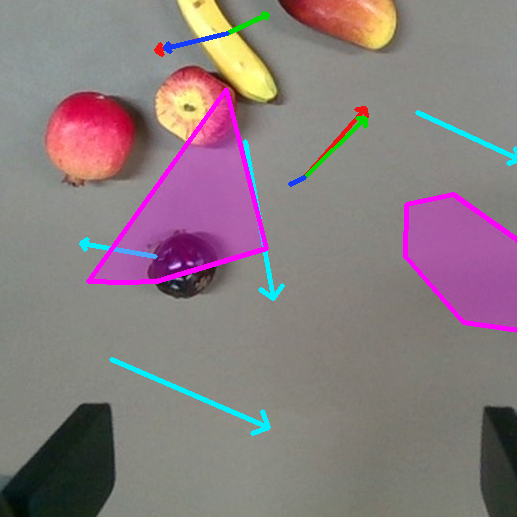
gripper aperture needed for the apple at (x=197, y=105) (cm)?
7 cm.
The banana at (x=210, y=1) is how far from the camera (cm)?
56 cm.
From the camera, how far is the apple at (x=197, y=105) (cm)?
54 cm.
